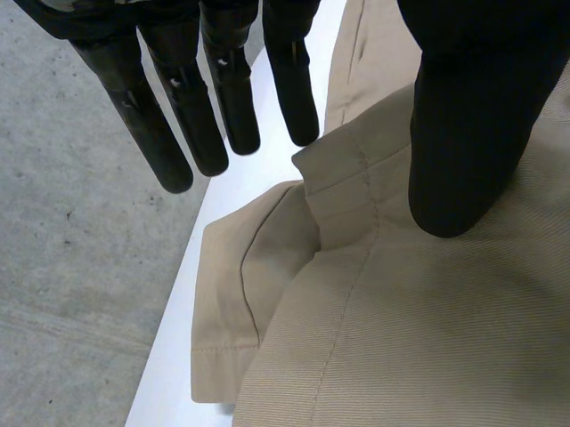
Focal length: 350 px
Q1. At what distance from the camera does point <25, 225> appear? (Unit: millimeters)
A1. Around 442 mm

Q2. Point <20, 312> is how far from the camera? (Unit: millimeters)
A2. Around 407 mm

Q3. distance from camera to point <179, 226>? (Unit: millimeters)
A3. Around 564 mm

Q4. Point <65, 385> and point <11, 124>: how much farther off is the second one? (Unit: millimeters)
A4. Around 69 mm

